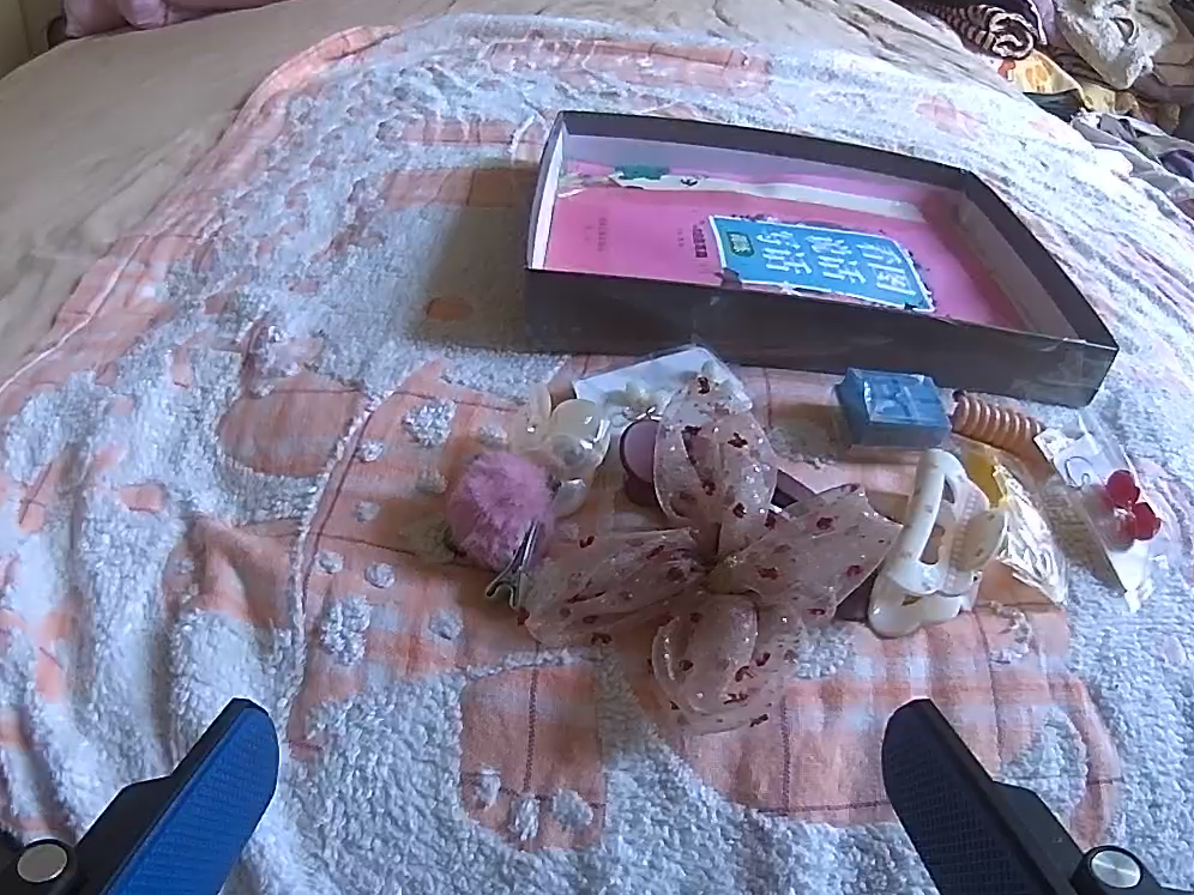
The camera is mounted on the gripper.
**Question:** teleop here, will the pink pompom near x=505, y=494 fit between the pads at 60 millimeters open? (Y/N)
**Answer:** Y

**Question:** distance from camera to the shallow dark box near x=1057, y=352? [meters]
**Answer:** approximately 0.297 meters

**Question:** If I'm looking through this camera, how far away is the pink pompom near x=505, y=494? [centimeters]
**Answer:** approximately 23.5 centimeters

